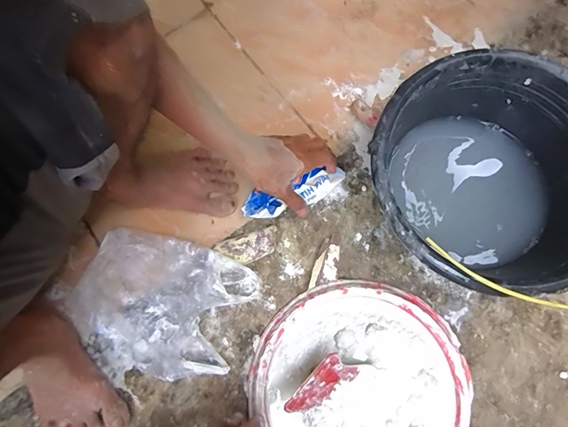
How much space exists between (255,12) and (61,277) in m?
0.593

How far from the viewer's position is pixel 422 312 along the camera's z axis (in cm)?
55.6

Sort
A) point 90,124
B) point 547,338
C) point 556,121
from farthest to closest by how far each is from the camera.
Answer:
point 547,338 > point 556,121 > point 90,124

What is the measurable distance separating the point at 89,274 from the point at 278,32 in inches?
21.34

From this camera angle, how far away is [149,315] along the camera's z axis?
0.582m

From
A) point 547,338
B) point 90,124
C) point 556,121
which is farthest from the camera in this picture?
point 547,338

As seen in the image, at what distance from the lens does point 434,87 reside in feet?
1.614

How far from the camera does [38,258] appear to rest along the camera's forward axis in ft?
1.506

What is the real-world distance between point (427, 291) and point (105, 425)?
511 mm

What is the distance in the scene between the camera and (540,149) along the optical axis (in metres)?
0.536

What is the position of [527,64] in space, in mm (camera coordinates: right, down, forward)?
(301, -184, 468)

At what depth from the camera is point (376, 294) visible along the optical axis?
566 millimetres

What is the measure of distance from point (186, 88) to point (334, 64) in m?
0.336

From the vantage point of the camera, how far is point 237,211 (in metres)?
0.623

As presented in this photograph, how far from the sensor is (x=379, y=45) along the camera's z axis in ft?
2.300

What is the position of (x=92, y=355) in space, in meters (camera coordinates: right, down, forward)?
(-0.289, 0.214, 0.570)

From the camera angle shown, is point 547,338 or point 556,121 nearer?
point 556,121

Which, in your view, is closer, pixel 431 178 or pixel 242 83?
pixel 431 178

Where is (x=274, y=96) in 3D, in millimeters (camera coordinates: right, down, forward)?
(-18, -211, 681)

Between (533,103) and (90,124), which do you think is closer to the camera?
(90,124)

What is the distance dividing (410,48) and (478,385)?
0.576 meters

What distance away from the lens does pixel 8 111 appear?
0.243 metres

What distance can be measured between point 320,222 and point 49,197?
1.241 ft
